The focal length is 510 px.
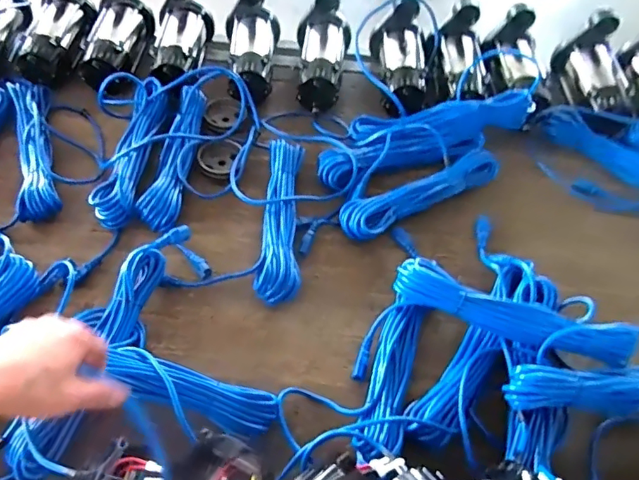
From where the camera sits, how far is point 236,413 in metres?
0.655

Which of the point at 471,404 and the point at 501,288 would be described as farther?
the point at 501,288

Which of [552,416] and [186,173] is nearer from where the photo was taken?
[552,416]

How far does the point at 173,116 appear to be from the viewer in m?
1.005

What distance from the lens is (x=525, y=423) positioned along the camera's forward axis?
692 millimetres

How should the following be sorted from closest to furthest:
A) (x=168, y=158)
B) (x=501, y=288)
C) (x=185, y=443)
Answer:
(x=185, y=443) → (x=501, y=288) → (x=168, y=158)

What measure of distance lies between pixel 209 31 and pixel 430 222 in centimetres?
68.1

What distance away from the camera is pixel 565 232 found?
101.6 cm

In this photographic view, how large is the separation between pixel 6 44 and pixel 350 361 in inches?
39.63

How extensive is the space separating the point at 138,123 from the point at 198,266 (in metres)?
0.349

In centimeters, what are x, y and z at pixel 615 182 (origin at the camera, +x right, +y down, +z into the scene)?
(58.0, -11.1, 106.0)

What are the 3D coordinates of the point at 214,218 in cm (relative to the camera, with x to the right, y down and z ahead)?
(-19.0, -3.8, 90.1)

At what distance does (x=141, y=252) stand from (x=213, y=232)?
0.162 metres

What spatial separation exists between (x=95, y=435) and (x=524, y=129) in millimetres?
1006

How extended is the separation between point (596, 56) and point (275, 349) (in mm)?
1022

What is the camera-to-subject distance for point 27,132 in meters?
0.912

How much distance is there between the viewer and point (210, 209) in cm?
91.1

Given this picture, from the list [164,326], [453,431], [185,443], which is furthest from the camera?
[164,326]

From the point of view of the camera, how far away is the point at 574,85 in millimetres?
1278

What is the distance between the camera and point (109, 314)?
70.9cm

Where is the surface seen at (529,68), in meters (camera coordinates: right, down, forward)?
(0.454, -0.372, 1.176)

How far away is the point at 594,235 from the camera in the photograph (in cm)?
102.5

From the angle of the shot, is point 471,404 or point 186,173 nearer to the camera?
point 471,404
